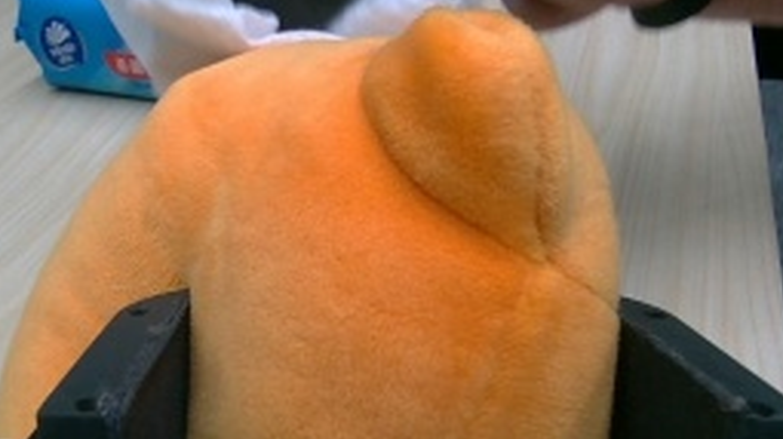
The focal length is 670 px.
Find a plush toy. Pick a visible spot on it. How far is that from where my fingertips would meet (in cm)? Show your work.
Where the fingertips would meet: pixel (389, 333), depth ≈ 11.2 cm
Plush toy: pixel (354, 182), depth ≈ 7.9 cm
Forward = object depth − fingertip depth = 7.9 − 11.2 = -3.3 cm
Right of the fingertips ≈ -0.7 cm
Down from the fingertips ≈ -2.0 cm
Distance = √(forward² + right² + down²) = √((-3.3)² + (-0.7)² + (-2.0)²) = 3.9 cm
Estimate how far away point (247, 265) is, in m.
0.08
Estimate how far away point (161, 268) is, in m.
0.09
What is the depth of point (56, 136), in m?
0.35
